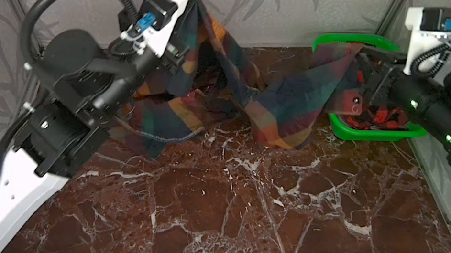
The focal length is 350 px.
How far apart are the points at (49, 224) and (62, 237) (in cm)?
5.1
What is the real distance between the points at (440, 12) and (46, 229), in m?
0.90
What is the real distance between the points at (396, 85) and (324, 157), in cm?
54.3
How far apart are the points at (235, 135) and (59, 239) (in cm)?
52.9
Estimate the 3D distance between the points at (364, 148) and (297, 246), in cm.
35.4
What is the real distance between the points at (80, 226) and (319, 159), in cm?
65.3
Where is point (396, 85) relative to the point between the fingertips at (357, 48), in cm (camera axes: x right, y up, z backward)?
1.0, -5.9, 9.2
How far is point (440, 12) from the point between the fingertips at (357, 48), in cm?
14.4
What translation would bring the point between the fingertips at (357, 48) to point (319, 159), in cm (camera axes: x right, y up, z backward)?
8.4, -27.4, -39.9
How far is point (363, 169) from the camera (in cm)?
95.8
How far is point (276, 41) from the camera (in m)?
1.25
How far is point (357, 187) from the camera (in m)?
0.93
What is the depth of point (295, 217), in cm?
87.4
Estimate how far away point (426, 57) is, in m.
0.45
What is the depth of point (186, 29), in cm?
56.4
